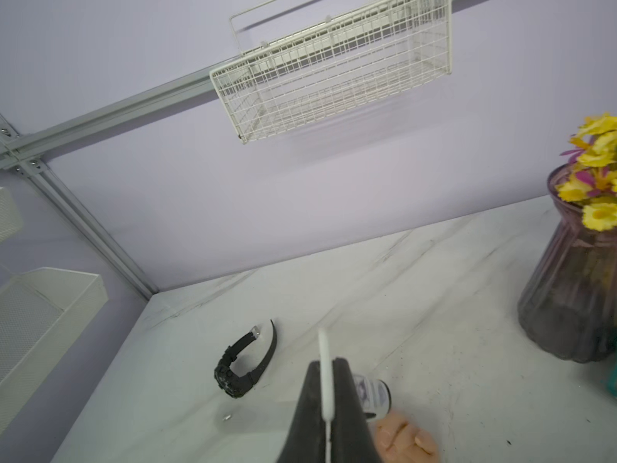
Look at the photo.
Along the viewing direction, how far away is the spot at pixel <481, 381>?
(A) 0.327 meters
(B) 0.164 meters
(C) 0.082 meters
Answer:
(A) 0.327 meters
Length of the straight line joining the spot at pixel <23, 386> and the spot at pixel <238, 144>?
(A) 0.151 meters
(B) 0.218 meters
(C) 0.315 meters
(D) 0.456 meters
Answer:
(D) 0.456 meters
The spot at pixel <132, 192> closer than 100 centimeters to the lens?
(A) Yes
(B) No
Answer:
(A) Yes
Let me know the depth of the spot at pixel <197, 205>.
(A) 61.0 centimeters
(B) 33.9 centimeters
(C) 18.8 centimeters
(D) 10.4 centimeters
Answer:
(A) 61.0 centimeters
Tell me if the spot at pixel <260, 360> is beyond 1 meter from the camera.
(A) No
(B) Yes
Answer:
(A) No
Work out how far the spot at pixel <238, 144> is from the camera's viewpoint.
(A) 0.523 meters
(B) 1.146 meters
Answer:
(A) 0.523 meters
